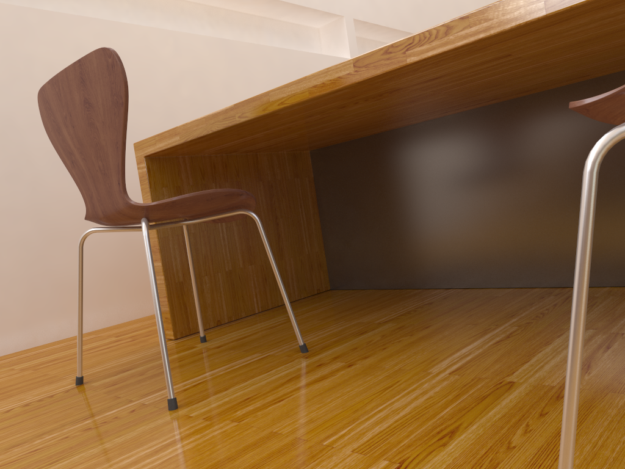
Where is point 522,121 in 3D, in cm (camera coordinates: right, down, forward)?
(61, -33, 156)

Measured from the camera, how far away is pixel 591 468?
60 cm

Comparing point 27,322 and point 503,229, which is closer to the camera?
point 503,229

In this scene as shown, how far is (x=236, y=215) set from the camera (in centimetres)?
135

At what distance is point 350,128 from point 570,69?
641 mm

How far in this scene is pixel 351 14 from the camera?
3366 mm

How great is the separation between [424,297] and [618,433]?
1060mm

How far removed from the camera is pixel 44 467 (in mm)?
829

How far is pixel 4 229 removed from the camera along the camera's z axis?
6.07ft

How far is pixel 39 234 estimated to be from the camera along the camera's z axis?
76.0 inches

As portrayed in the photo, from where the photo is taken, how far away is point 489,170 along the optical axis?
165 cm

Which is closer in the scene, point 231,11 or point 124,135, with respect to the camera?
point 124,135

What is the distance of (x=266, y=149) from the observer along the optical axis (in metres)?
1.89

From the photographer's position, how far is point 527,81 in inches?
52.1

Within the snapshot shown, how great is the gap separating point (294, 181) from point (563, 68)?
1062 millimetres

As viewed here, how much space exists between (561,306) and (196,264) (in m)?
1.05

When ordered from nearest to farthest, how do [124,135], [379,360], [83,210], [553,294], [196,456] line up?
[196,456]
[124,135]
[379,360]
[553,294]
[83,210]

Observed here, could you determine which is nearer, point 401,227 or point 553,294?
point 553,294

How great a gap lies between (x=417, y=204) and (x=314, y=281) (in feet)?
1.70

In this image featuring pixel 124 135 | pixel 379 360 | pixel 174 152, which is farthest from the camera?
pixel 174 152

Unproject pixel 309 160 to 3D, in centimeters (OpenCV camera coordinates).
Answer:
(-1, -29, 213)

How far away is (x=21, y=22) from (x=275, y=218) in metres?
1.15

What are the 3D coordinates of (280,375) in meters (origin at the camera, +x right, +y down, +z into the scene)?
(-0.07, 0.29, 1.11)
